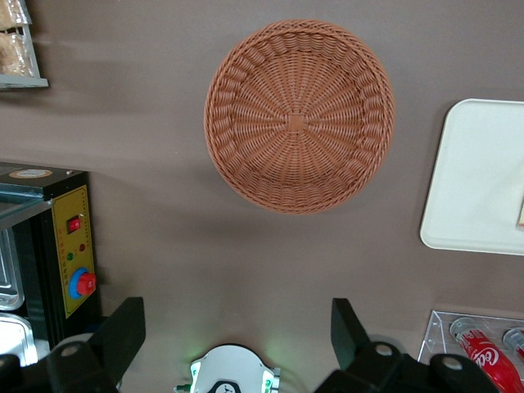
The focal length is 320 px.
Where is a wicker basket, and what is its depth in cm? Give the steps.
Pixel: (299, 120)
Endpoints: (299, 20), (299, 213)
Span in the image = 213 - 20 = 193 px
Actual span ≈ 29.1 cm
Distance from the camera = focal length · actual span / span in the image = 320 · 29.1 / 193 = 48.2 cm
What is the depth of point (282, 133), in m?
0.536
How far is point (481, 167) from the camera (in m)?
0.542
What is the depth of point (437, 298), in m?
0.627
